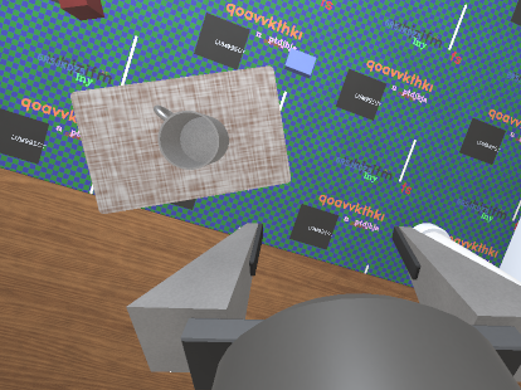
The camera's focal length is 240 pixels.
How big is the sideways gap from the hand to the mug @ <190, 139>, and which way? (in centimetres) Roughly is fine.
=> left 21cm
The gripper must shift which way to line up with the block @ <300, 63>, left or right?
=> left
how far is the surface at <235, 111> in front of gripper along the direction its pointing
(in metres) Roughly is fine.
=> ~0.35m
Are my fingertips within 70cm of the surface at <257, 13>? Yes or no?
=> yes
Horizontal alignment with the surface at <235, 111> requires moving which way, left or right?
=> left
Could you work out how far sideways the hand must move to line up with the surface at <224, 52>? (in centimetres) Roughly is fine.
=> left 15cm
